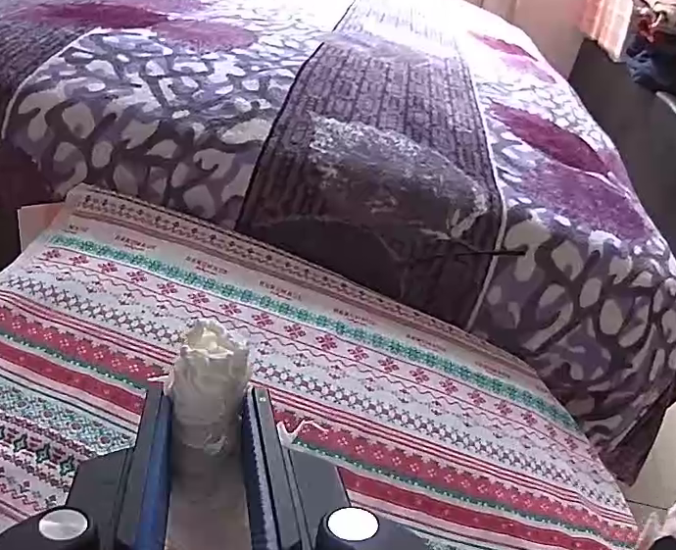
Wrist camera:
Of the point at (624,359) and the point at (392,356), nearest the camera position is the point at (392,356).
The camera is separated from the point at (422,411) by 48.4 centimetres.
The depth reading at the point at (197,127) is 61.1 centimetres.
